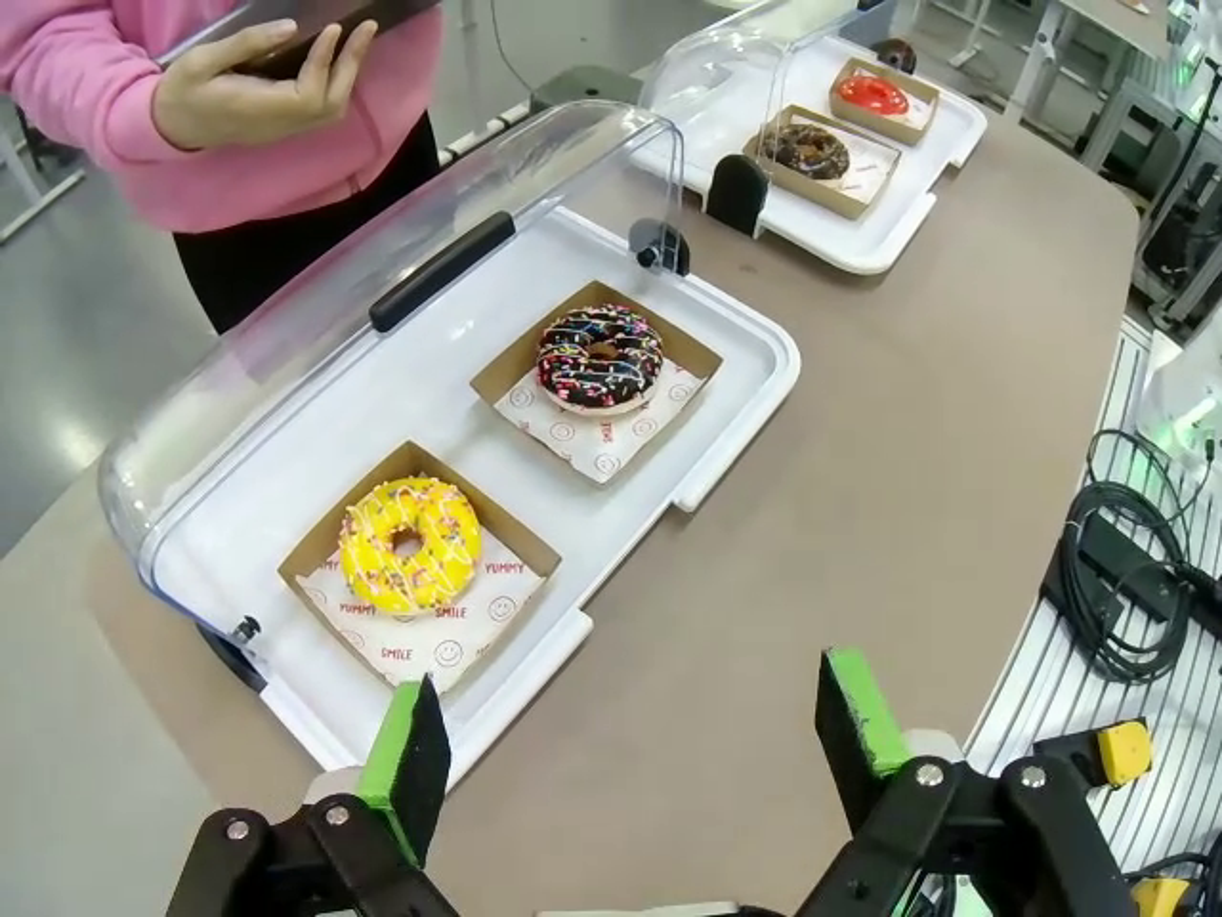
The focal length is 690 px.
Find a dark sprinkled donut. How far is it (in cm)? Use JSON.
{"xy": [600, 354], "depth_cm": 51.5}
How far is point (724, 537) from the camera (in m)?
0.475
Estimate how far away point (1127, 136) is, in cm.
202.7
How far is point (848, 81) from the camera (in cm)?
72.9
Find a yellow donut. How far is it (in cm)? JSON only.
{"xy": [430, 507], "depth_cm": 43.6}
